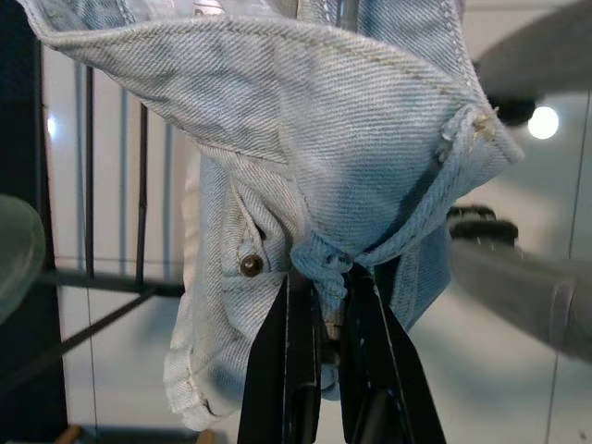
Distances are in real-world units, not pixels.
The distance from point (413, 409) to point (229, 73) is eight centimetres.
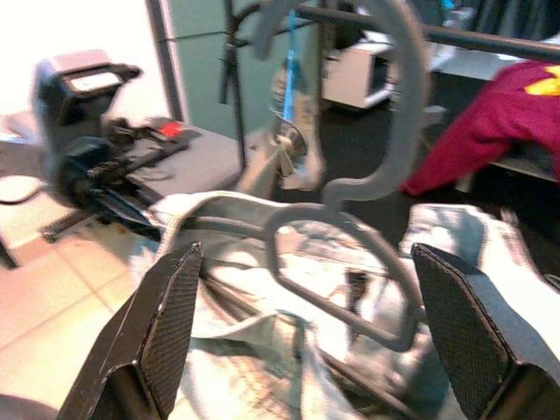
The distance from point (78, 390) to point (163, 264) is three centimetres.
